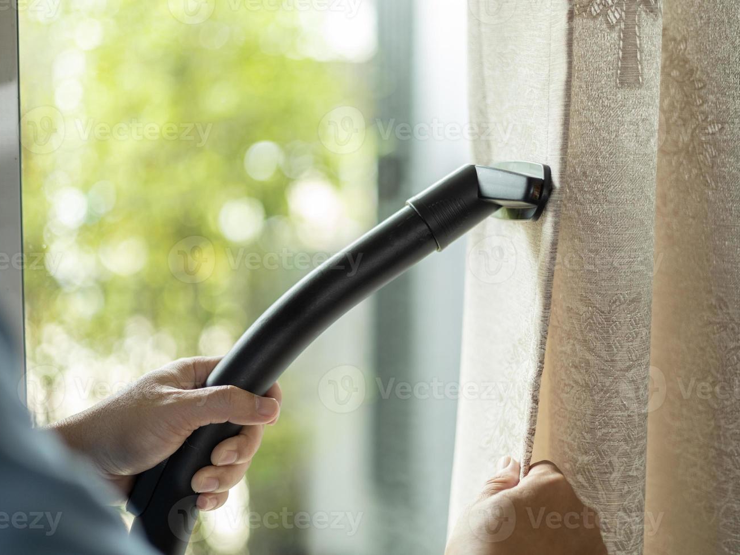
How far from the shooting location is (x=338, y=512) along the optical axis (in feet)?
2.93

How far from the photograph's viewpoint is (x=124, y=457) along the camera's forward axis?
60 centimetres

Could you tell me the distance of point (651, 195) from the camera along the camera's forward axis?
48 centimetres

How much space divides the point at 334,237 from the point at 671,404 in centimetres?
48

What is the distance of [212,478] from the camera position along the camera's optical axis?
21.4 inches

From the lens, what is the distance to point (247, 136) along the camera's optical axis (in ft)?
2.65

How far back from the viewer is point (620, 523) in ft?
1.59

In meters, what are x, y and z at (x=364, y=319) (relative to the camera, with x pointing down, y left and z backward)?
(0.06, 0.01, -0.88)

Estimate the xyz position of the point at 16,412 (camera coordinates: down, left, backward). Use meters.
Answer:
(0.08, 0.22, -0.36)

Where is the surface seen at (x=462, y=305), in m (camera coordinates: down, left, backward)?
(0.04, -0.14, -0.90)

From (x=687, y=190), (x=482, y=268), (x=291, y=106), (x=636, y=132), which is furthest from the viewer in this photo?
(x=291, y=106)

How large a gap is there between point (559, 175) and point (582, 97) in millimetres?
63

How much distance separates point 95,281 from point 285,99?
14.4 inches

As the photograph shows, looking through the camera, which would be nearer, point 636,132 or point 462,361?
point 636,132

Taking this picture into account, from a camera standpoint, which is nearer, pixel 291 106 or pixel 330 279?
pixel 330 279

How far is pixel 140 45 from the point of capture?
78 cm

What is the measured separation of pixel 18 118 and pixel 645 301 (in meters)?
0.78

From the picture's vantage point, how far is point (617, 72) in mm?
453

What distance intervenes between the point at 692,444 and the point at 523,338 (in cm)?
21

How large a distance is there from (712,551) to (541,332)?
301 millimetres

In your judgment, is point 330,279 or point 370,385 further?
point 370,385

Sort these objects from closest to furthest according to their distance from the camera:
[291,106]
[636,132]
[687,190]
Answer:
[636,132] → [687,190] → [291,106]

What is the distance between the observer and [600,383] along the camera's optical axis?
478 millimetres
